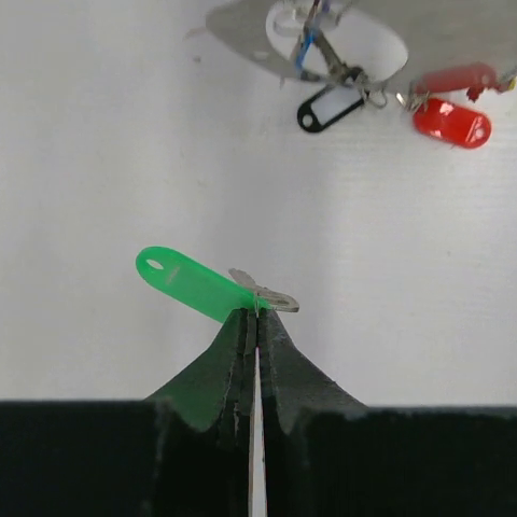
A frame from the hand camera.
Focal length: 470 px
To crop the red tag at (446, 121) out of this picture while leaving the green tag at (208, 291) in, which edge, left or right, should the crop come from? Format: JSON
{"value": "right"}

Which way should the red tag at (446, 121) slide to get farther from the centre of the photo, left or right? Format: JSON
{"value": "right"}

